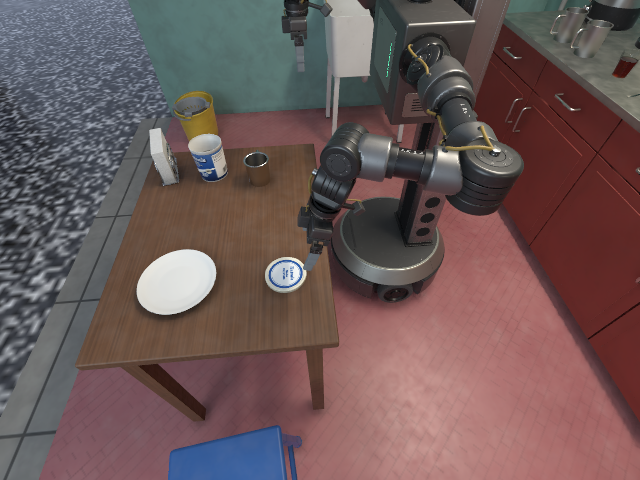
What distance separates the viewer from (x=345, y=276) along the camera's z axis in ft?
5.356

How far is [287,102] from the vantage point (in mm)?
2821

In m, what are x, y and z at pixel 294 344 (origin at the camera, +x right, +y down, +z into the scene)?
(-0.059, 0.241, 0.774)

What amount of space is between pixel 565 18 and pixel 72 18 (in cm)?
567.5

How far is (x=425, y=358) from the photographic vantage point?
1489 millimetres

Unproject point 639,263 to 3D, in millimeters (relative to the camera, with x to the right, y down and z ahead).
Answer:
(1135, 83, 1193)

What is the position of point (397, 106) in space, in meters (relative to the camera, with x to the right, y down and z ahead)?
(0.221, -0.380, 0.956)

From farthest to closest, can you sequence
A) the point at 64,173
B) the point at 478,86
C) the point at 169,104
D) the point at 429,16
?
the point at 169,104
the point at 64,173
the point at 478,86
the point at 429,16

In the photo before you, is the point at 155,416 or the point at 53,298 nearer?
the point at 155,416

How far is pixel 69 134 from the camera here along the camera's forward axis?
269.2 centimetres

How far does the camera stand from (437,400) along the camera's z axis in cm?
137.7

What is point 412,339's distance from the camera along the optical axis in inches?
60.86

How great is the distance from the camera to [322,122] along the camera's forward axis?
107.90 inches

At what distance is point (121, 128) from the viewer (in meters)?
2.736

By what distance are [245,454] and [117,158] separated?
2.360 meters

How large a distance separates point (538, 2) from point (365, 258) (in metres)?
2.415

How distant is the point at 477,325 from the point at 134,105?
10.453 ft

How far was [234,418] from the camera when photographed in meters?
1.347

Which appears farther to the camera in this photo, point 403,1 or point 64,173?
point 64,173

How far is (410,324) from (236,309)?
101.7 centimetres

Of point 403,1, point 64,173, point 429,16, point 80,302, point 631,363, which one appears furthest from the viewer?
point 64,173

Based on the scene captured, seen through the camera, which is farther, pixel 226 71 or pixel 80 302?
pixel 226 71

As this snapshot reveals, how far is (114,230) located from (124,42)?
123.15 inches
